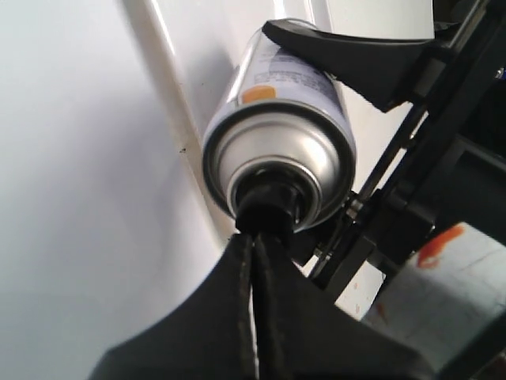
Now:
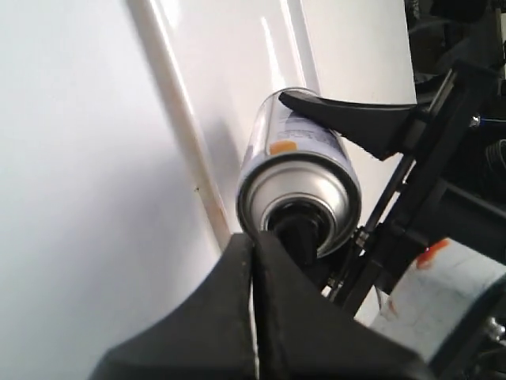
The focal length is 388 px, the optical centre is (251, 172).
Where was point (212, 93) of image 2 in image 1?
[198, 24]
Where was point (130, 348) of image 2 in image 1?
on the gripper
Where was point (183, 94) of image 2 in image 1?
[159, 24]
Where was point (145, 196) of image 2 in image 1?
[115, 155]
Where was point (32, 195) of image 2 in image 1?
out of view
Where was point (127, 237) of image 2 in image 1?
[94, 206]
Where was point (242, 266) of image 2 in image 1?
on the gripper
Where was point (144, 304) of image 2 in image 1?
[120, 283]
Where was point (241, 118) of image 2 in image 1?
[236, 57]
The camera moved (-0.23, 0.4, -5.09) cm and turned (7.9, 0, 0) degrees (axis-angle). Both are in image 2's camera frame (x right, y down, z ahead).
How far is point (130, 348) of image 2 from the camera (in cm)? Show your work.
In image 1: it moves with the camera, so can't triangulate
Depth by eye ≈ 5.8 cm
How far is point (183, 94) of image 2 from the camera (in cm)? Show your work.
In image 1: (159, 24)
Lens distortion: small
Corrected for the turn = (159, 24) rotated by (-7.9, 0, 0) degrees = (163, 83)
Shift in x = 163 - 183 = -20 px
Pixels from centre = 163 - 251 = -88 px
Depth = (focal length × move right - pixels from centre × move ahead) / shift = (388 × (-0.23) - (-88) × (-5.09)) / (-20) = (-89.24 - 447.92) / (-20) = -537.16 / (-20) = 26.9 cm
